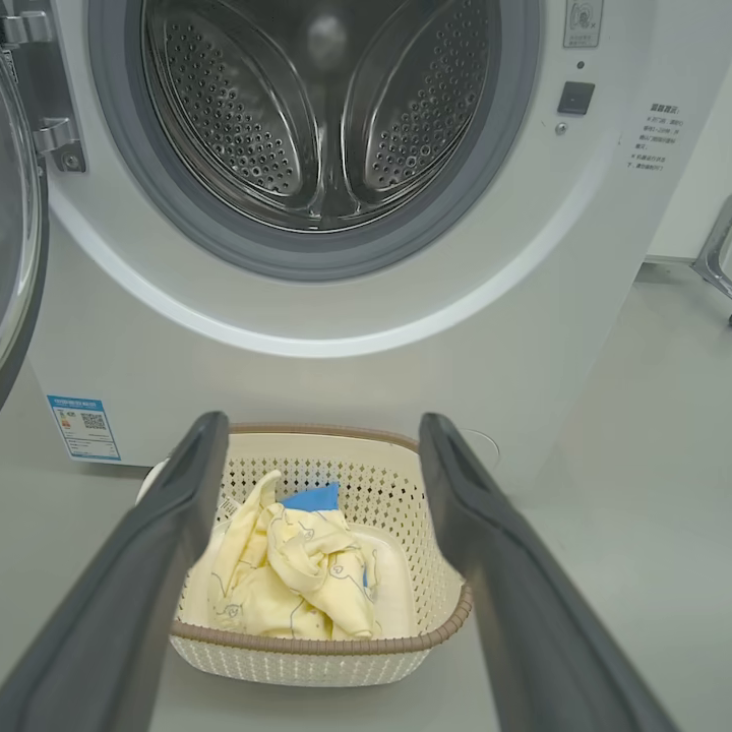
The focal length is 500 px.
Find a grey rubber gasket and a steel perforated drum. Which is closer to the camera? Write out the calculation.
Grey rubber gasket: pixel (322, 258), depth ≈ 45.4 cm
Steel perforated drum: pixel (327, 111), depth ≈ 40.3 cm
Compare the depths: 40.3 < 45.4
Closer: steel perforated drum
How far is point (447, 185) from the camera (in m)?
0.401
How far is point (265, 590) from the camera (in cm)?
43.2
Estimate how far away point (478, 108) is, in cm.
36.8
